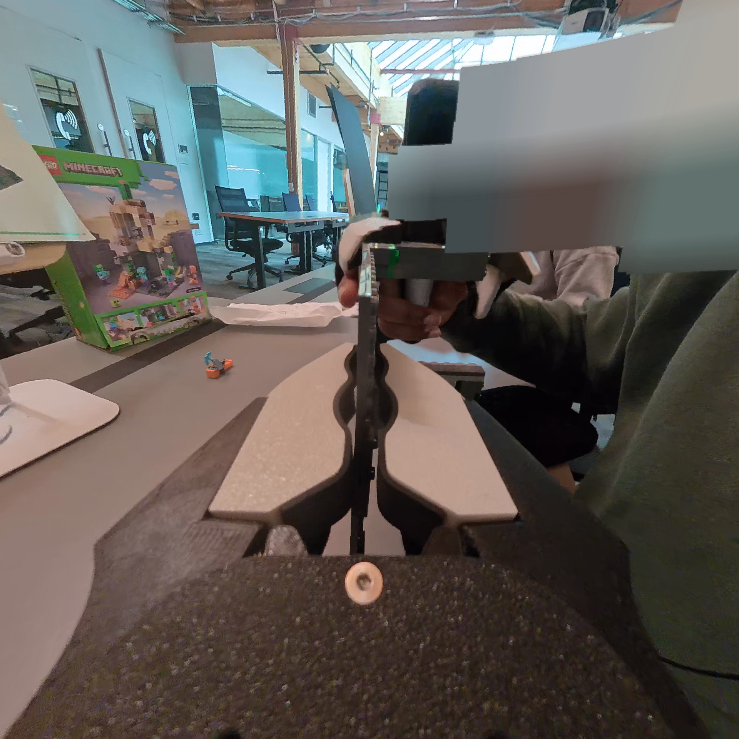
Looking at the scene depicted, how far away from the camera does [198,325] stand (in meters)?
0.606

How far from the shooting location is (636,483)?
0.630 feet

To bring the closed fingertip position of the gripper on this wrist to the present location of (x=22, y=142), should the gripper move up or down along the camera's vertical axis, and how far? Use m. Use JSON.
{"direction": "up", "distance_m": 0.236}

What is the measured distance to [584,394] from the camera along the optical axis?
38.9 centimetres

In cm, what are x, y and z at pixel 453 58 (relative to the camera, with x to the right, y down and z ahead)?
(134.6, -495.7, 493.9)

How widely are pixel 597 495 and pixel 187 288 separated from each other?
0.660m

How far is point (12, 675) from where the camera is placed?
162 millimetres

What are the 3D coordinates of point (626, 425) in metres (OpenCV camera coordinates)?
(0.203, 0.045, 0.245)

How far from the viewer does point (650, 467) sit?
0.622ft

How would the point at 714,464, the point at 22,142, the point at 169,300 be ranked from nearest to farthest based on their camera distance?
the point at 714,464 < the point at 22,142 < the point at 169,300

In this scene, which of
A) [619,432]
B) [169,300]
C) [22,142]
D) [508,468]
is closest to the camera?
[508,468]

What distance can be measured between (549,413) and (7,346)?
178.0 centimetres

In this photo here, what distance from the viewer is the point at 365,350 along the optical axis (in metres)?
0.091

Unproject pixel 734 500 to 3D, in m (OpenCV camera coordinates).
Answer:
(0.175, 0.063, 0.149)

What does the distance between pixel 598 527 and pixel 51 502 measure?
36.5cm

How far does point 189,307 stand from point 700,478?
2.252 feet

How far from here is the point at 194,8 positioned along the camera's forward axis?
419.5 cm

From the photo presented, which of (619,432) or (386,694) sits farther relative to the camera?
(619,432)

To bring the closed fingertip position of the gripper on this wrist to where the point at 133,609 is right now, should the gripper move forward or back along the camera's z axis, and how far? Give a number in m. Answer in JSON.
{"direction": "back", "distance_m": 0.095}

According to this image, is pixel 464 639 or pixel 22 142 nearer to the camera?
pixel 464 639

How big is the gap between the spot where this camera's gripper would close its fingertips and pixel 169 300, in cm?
55.0

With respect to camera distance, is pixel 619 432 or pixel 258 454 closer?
pixel 258 454

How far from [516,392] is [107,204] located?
2.092ft

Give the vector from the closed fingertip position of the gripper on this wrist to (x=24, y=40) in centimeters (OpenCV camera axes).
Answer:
(-358.3, -340.7, 307.7)

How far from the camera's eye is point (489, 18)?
143.44 inches

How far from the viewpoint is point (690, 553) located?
0.154 meters
